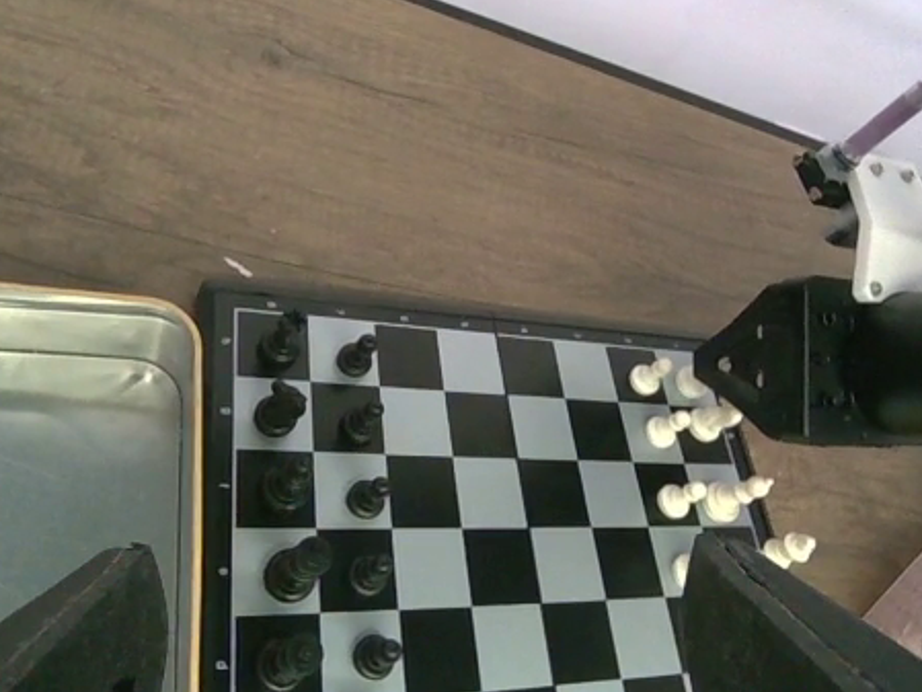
The arm's lateral step to align the jaws with the board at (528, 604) is 4 cm right.
The white pawn at (647, 374) lies ahead of the gripper tips, along the gripper axis, by 29 cm.
Looking down the gripper's axis, the fingertips are behind the board by 18 cm.
